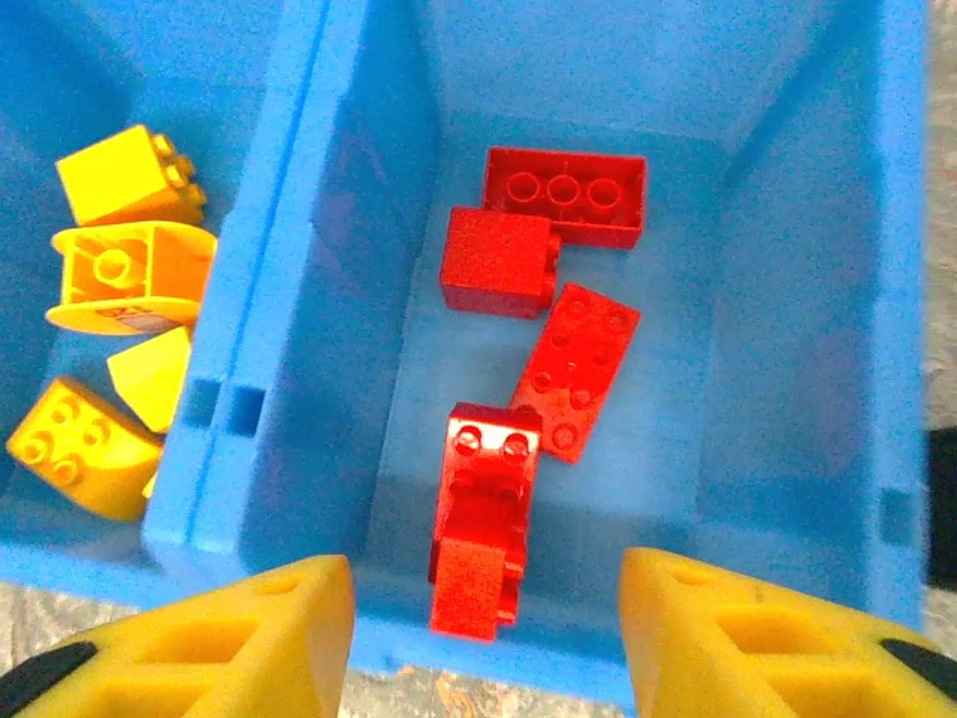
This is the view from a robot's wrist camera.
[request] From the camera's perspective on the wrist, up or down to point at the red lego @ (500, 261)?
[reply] up
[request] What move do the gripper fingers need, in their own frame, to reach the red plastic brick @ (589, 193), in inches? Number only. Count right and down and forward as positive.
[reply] +1.7, -1.3, +6.7
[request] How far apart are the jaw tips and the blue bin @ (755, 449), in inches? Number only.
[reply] 4.9
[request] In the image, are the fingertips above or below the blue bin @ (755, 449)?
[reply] Below.
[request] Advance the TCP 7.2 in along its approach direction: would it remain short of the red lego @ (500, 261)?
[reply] Nope.
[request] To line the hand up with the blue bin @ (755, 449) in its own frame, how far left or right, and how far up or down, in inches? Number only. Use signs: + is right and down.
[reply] +3.4, +1.2
